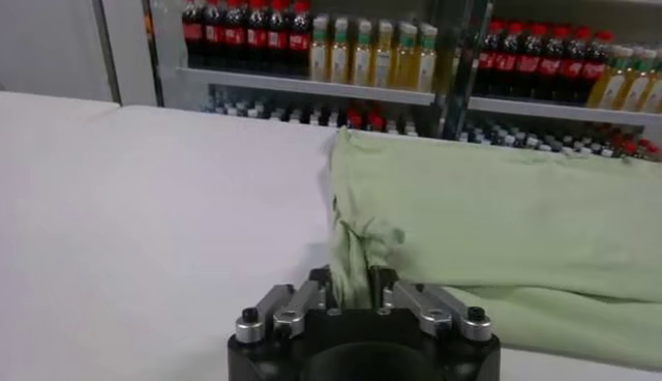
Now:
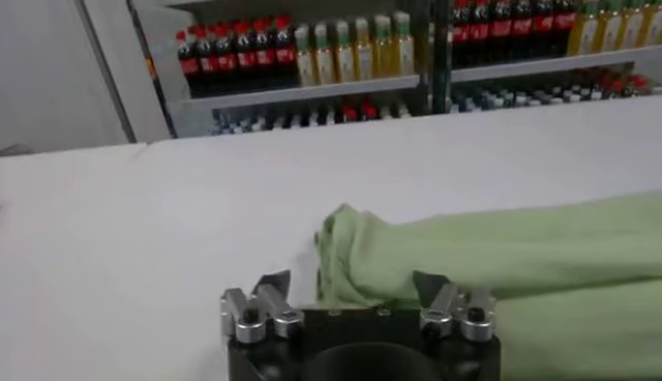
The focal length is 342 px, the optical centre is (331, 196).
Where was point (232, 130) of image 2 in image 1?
[225, 111]
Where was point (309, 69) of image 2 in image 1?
[322, 63]
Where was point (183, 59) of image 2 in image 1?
[187, 22]
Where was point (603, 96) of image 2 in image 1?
[614, 155]
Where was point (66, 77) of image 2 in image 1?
[55, 15]
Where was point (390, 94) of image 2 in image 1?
[400, 108]
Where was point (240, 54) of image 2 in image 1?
[250, 30]
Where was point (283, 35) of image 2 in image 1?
[301, 21]
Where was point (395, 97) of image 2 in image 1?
[404, 113]
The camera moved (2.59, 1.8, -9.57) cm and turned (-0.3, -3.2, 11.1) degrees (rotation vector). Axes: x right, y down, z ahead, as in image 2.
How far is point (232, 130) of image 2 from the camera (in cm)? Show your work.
In image 1: (225, 111)
Lens distortion: small
Without the rotation = (225, 111) rotated by (0.3, 3.2, -11.1) degrees = (231, 130)
Shift in x = 231 - 232 = -1 px, too small to triangulate
Depth by eye ≈ 140.3 cm
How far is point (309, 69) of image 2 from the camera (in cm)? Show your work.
In image 1: (322, 63)
Lens distortion: small
Without the rotation = (322, 63) rotated by (0.3, 3.2, -11.1) degrees = (315, 64)
Shift in x = 315 - 309 = 6 px, too small to triangulate
Depth by eye ≈ 125.8 cm
